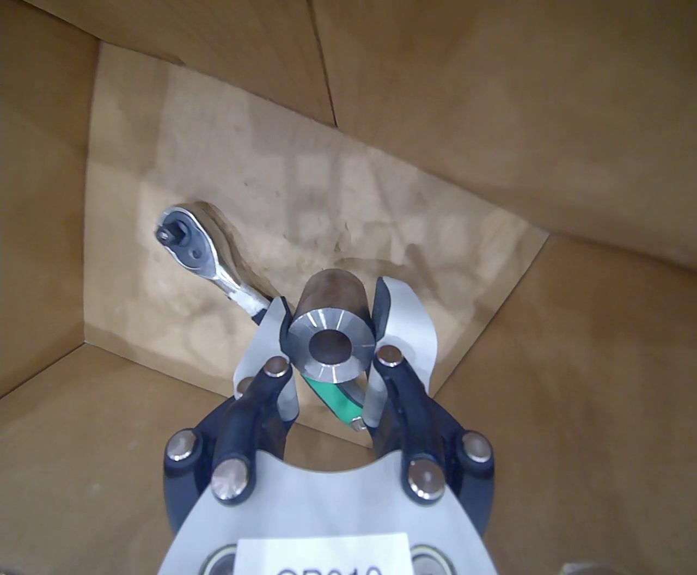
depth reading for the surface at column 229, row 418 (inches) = 2.8
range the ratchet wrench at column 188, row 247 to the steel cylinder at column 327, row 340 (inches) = 4.1
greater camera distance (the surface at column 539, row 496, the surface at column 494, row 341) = surface at column 494, row 341
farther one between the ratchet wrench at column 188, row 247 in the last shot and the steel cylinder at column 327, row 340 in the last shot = ratchet wrench
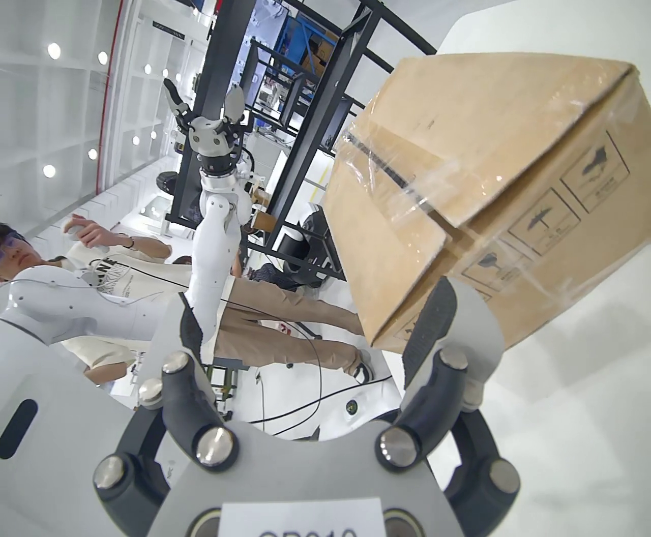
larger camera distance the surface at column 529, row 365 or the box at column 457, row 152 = surface at column 529, row 365
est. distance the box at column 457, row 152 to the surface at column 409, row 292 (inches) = 4.5
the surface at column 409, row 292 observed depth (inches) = 7.2
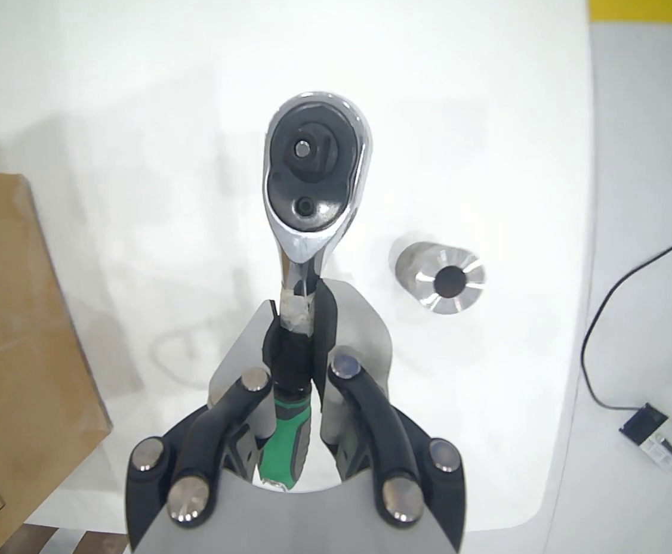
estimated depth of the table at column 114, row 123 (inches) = 7.3
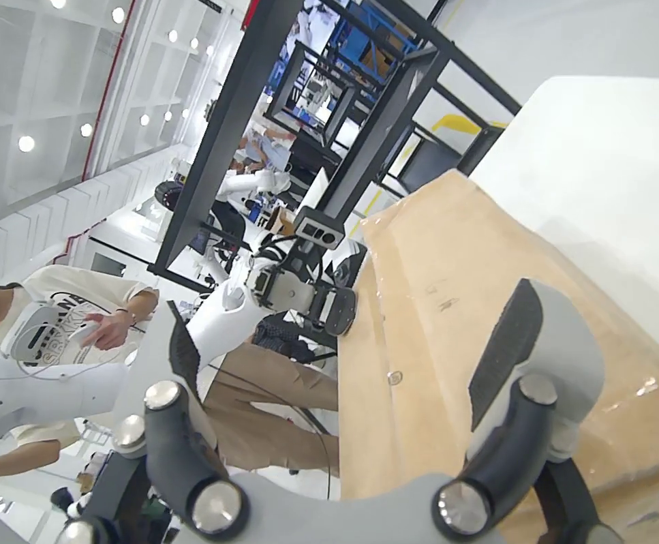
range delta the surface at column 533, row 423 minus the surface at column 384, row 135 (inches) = -25.7
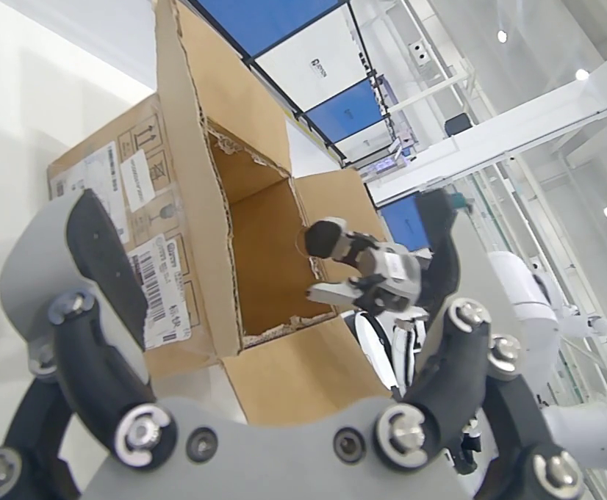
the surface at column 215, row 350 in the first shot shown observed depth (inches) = 8.0
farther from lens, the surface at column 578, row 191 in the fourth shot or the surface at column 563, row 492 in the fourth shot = surface at column 578, row 191 in the fourth shot
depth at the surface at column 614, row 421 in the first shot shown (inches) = 3.7
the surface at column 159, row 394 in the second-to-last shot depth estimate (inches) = 3.2
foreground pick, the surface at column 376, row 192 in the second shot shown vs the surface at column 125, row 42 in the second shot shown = surface at column 376, row 192 in the second shot shown
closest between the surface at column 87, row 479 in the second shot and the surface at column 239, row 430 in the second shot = surface at column 239, row 430 in the second shot
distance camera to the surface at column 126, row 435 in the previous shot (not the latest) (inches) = 3.0
